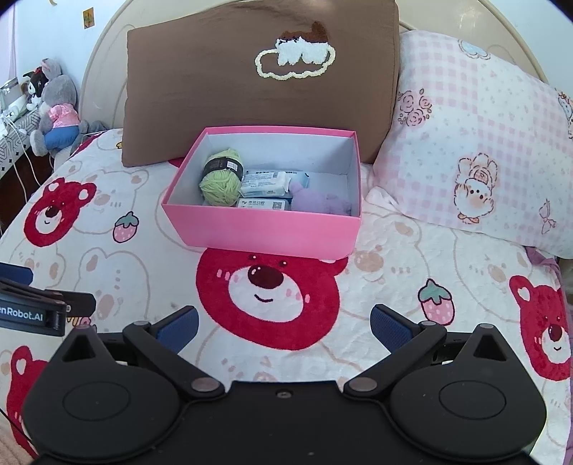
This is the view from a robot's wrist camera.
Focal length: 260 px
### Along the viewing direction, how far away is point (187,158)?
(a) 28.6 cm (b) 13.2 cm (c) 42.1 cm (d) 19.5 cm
(c) 42.1 cm

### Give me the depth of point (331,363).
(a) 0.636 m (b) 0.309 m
(b) 0.309 m

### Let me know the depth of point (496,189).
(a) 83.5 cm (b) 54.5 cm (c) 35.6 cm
(c) 35.6 cm

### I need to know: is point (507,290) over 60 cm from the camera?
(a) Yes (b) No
(b) No

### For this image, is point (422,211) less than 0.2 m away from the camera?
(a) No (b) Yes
(a) No

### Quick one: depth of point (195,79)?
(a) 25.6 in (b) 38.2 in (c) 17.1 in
(c) 17.1 in

